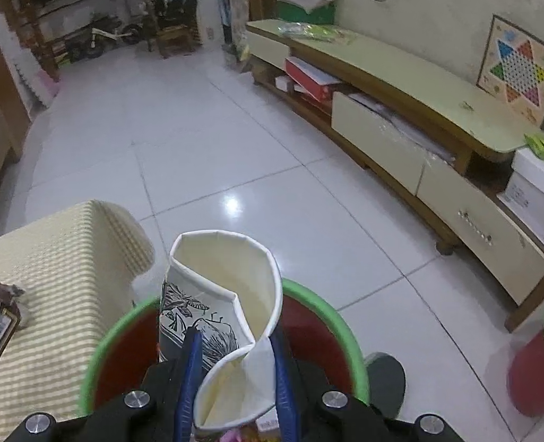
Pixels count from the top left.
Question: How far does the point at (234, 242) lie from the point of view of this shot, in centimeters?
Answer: About 12.4 cm from the camera.

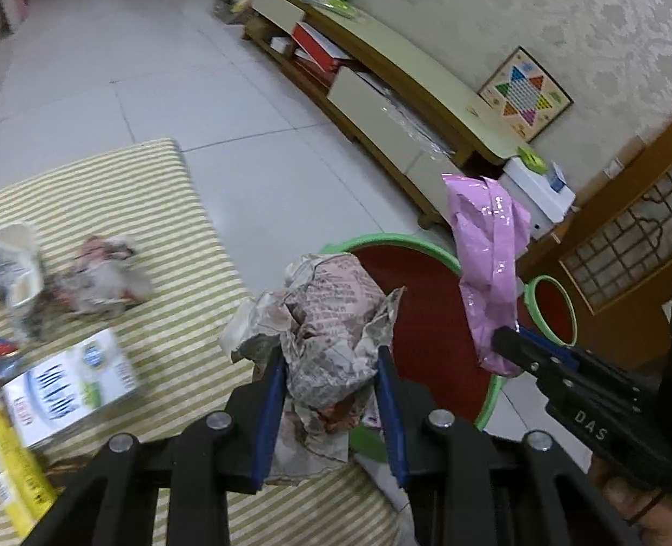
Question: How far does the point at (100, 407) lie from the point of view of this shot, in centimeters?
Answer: About 16.8 cm from the camera.

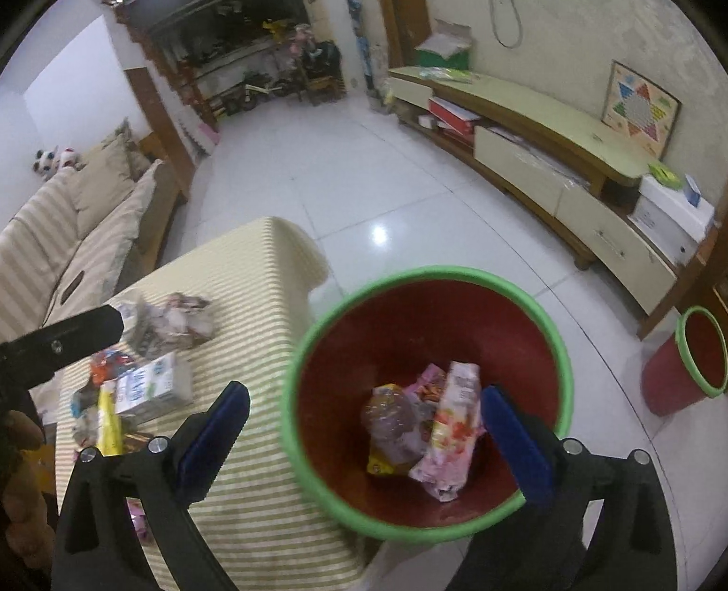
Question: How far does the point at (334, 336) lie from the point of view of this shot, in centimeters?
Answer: About 27.7 cm from the camera.

